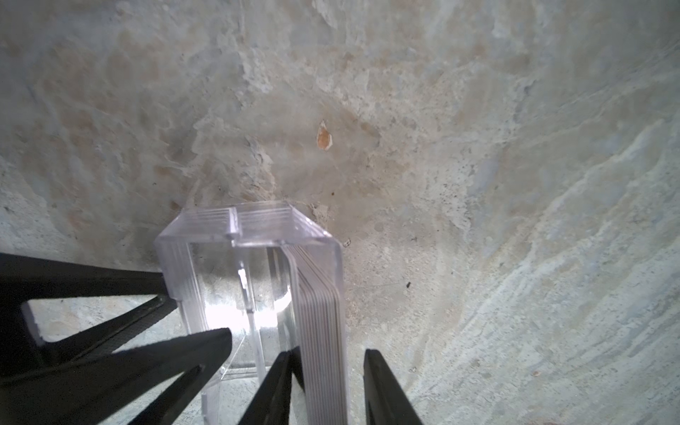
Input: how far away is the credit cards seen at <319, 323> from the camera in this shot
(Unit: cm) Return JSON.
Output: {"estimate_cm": 7}
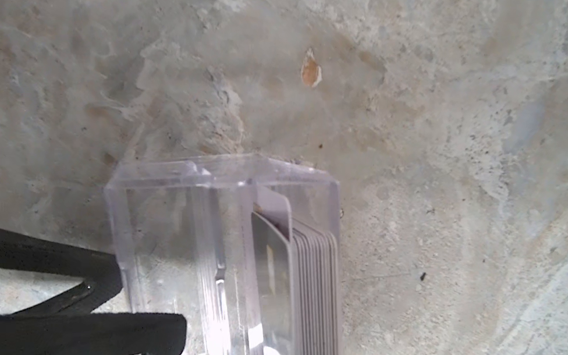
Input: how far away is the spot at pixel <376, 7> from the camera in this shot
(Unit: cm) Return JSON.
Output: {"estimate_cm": 16}
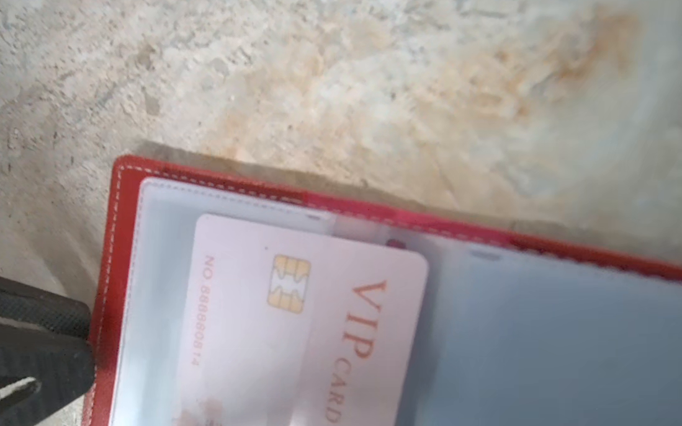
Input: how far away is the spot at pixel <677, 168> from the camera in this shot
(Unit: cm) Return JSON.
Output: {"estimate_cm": 9}
